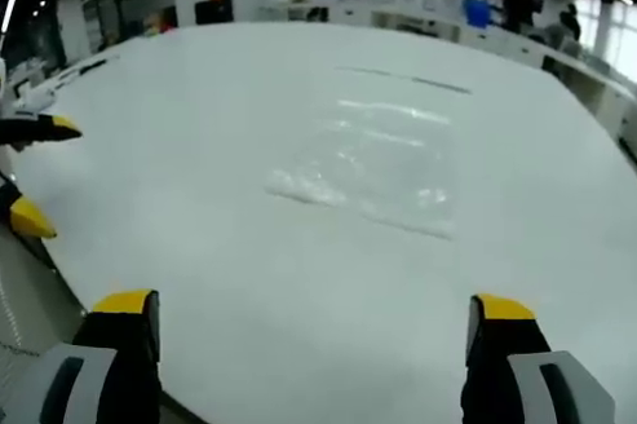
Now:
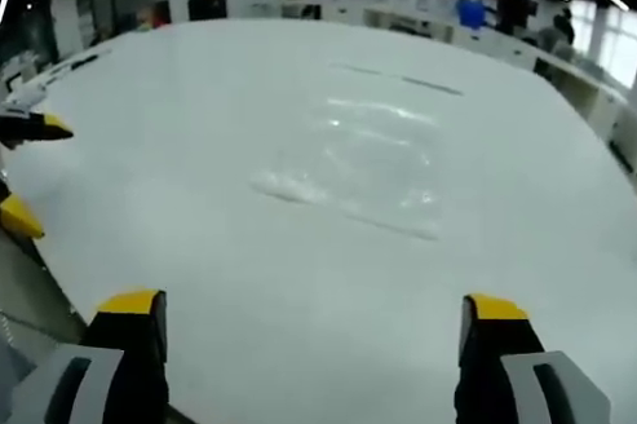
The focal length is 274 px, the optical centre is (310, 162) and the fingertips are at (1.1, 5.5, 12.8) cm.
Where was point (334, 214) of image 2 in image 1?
[347, 215]
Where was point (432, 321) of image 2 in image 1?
[441, 321]
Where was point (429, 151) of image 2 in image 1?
[440, 151]
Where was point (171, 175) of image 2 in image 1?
[181, 177]
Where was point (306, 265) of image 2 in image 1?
[319, 266]
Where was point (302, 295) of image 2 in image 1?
[314, 297]
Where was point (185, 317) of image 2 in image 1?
[192, 318]
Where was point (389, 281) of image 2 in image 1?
[401, 281]
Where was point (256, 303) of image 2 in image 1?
[265, 304]
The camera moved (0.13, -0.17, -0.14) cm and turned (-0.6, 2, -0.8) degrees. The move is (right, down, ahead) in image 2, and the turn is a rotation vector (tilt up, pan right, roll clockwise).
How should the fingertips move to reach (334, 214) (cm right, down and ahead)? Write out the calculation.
In image 1: (347, 215)
Lens distortion: small
Without the rotation = (347, 215) rotated by (0.6, -2, 0.8) degrees = (337, 212)
Shift in x = 337 − 334 = 3 px, too small to triangulate
Depth by eye ≈ 22.9 cm
Right of the camera = (x − centre x) × depth / focal length = (334 − 310) × 22.9 / 274 = 2.0 cm
Down from the camera = (y − centre y) × depth / focal length = (214 − 162) × 22.9 / 274 = 4.3 cm
From the fingertips = (right, down, depth) − fingertips = (2.0, 4.3, 22.9) − (1.1, 5.5, 12.8) = (0.9, -1.2, 10.1) cm
If I closed now, would that point be between the fingertips? no
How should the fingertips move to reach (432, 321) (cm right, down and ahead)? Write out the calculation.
In image 1: (441, 321)
Lens distortion: too large to triangulate
Depth by eye ≈ 15.0 cm
Right of the camera ≈ 8.3 cm
Down from the camera ≈ 10.8 cm
From the fingertips = (right, down, depth) − fingertips = (8.3, 10.8, 15.0) − (1.1, 5.5, 12.8) = (7.2, 5.3, 2.2) cm
If I closed now, would that point be between the fingertips? no
